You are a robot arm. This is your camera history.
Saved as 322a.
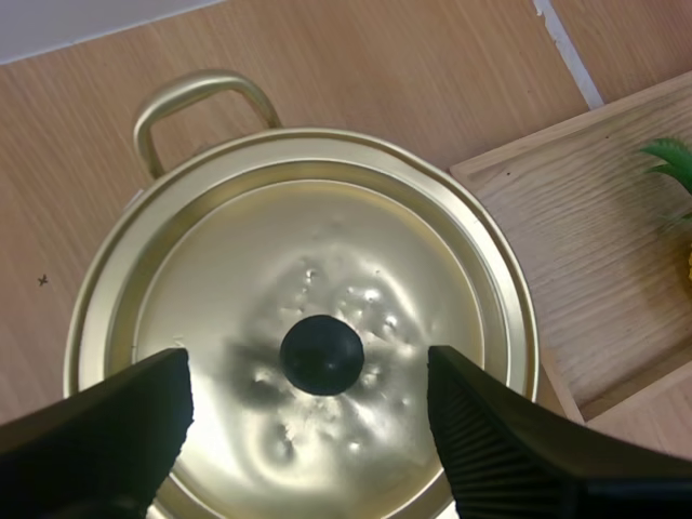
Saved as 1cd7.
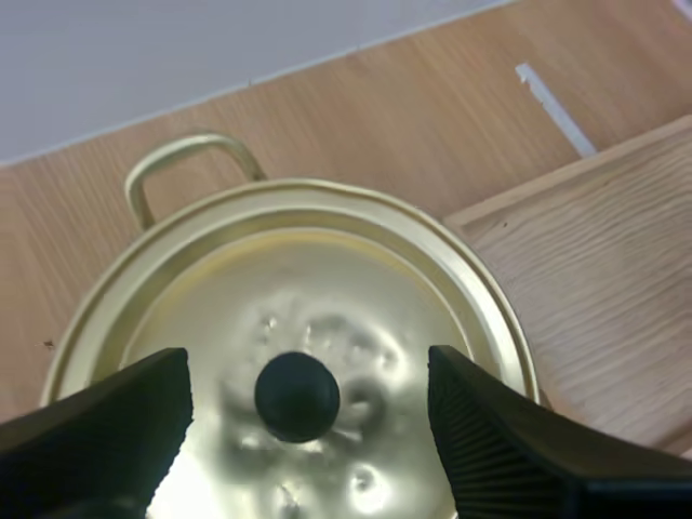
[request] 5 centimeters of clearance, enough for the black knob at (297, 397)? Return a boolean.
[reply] true
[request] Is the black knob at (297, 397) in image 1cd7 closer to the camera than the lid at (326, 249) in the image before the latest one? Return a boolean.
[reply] true
